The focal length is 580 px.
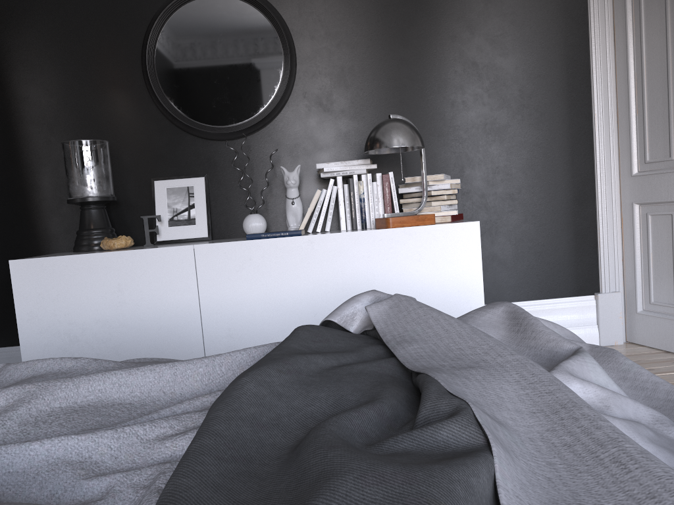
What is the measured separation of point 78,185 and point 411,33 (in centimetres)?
215

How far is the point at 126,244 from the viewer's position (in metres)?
3.18

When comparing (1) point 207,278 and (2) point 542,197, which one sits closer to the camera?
(1) point 207,278

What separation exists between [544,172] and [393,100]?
1.05m

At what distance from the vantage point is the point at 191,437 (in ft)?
2.76

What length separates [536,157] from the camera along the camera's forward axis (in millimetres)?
3656

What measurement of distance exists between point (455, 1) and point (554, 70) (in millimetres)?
747

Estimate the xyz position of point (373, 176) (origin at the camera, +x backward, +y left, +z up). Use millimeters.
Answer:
(-3453, -216, 519)

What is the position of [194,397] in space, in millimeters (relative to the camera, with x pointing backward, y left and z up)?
(-1113, 272, -255)

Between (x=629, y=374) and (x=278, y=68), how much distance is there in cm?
292

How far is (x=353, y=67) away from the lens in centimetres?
356

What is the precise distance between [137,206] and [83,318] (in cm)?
88

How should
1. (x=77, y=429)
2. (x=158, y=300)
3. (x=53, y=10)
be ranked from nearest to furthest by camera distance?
(x=77, y=429)
(x=158, y=300)
(x=53, y=10)

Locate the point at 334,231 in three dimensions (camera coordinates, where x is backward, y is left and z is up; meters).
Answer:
(-3.25, 0.02, 0.18)

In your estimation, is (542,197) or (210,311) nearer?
(210,311)

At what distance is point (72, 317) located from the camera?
297 cm

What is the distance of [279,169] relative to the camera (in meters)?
3.60

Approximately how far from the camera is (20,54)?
3.47 metres

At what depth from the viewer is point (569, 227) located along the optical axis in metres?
3.70

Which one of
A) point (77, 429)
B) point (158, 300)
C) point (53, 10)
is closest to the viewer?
point (77, 429)

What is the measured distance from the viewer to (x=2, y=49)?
347cm

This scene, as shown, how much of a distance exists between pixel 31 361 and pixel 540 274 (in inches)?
123
